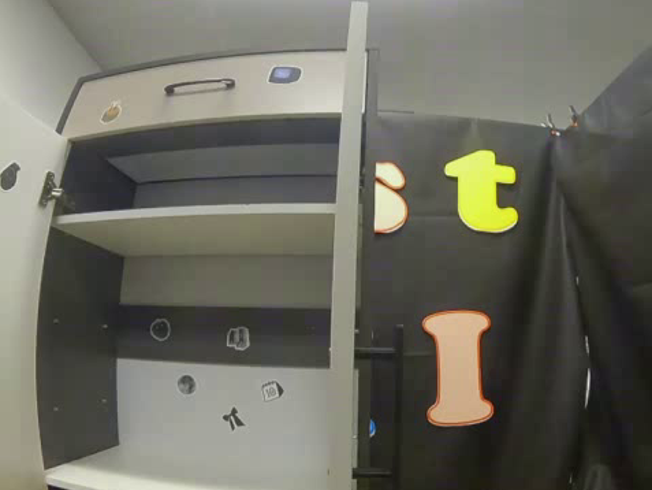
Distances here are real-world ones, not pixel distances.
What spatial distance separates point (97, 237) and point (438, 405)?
2.336 feet

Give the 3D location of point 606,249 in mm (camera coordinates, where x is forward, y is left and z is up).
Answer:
(716, -525, 12)

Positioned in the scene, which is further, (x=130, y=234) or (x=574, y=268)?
(x=574, y=268)

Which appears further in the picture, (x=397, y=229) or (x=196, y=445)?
(x=397, y=229)

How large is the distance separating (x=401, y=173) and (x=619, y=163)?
0.471 meters

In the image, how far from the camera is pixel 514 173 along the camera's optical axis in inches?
37.51

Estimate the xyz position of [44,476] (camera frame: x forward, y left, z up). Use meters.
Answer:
(0.456, 0.425, -0.345)

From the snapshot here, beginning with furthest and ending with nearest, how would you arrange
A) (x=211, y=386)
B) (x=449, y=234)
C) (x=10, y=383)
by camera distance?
(x=449, y=234) > (x=211, y=386) > (x=10, y=383)

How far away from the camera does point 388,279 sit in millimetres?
883

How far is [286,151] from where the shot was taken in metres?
0.643

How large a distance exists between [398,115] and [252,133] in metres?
0.569

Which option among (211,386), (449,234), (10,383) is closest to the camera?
(10,383)

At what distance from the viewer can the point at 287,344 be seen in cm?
67.4

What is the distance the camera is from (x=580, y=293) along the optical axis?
812mm

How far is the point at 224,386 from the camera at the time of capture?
662mm

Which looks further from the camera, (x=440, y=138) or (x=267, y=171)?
(x=440, y=138)

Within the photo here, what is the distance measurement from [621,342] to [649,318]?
10.9 cm

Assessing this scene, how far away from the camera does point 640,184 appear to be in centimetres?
63.3

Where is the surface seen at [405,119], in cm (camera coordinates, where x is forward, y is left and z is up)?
(103.5, -18.4, 35.4)

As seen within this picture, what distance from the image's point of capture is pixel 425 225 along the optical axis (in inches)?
36.29

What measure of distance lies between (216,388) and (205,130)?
445 millimetres

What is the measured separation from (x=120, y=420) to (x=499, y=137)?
1060 millimetres

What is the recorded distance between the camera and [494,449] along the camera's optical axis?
2.513 feet
